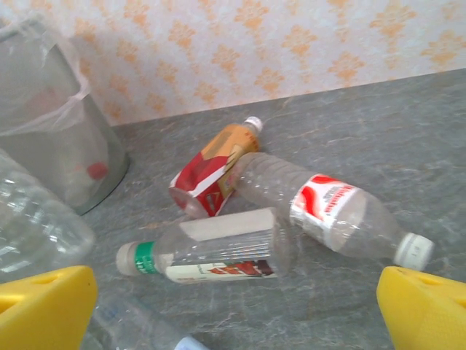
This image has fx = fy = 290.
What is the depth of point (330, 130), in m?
0.446
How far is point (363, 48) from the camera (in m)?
0.470
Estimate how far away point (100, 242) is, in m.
0.438
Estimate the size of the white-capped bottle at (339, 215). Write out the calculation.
Physical span ≈ 22.1 cm
Edges: (239, 161), (426, 263)
Span in the image = √((426 - 239)² + (263 - 161)²) = 213 px
